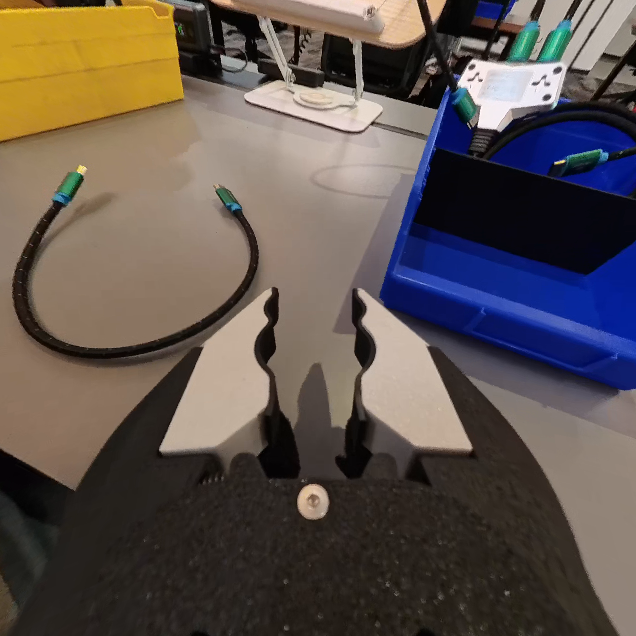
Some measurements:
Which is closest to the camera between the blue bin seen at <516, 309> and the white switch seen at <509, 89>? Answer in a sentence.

Looking at the blue bin seen at <516, 309> and the white switch seen at <509, 89>, the camera sits closer to the blue bin.

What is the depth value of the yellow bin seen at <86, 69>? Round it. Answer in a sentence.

The yellow bin seen at <86, 69> is at a depth of 13 inches.

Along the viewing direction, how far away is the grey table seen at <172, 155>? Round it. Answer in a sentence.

The distance from the camera to the grey table seen at <172, 155> comes out to 13 inches.

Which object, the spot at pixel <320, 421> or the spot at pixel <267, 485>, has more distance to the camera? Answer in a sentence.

Given the spot at pixel <320, 421> and the spot at pixel <267, 485>, the farther one from the lens is the spot at pixel <320, 421>.

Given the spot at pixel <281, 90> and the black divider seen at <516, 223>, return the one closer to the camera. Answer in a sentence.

In this photo, of the spot at pixel <281, 90> and the black divider seen at <516, 223>, the one closer to the camera is the black divider seen at <516, 223>.

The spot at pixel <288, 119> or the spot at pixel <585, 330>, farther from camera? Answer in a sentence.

Ranking the spot at pixel <288, 119> and the spot at pixel <585, 330> by depth, the farther comes out as the spot at pixel <288, 119>.

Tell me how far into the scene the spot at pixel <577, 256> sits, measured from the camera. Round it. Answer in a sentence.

The estimated depth of the spot at pixel <577, 256> from the camera is 10 inches.

